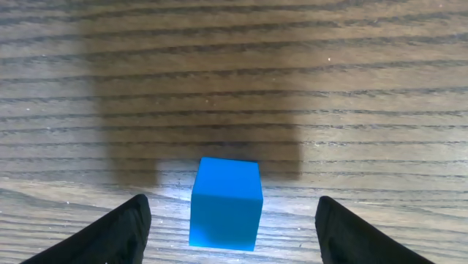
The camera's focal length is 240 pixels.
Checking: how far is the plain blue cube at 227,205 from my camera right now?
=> Roughly 8.9 centimeters.
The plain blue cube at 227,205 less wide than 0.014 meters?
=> No.
